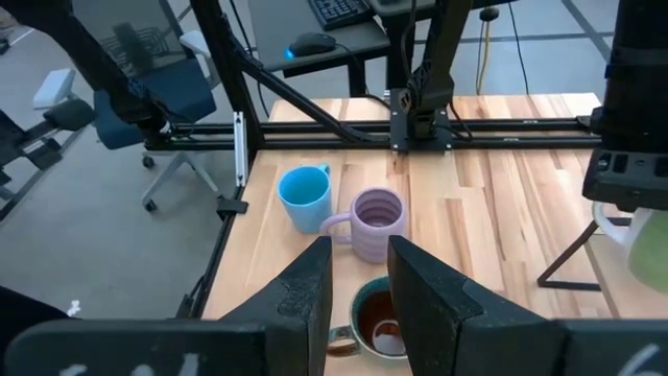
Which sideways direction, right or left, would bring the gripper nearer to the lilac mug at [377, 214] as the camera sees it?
right
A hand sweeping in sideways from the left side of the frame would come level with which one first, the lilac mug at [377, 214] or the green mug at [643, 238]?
the lilac mug
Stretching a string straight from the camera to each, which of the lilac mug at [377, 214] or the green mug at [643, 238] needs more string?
the lilac mug
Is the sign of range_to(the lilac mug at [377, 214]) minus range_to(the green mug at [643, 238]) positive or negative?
positive
